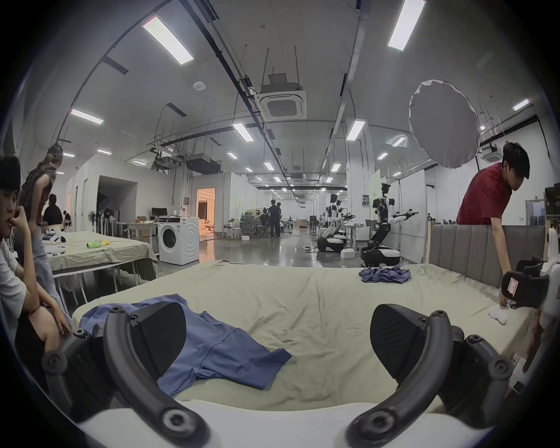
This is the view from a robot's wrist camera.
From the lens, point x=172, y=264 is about 8.2 feet away.
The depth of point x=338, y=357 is 1.0 feet.
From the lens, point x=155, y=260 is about 4.5 feet away.
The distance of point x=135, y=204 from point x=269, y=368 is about 25.0 feet.
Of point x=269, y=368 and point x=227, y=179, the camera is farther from point x=227, y=179.
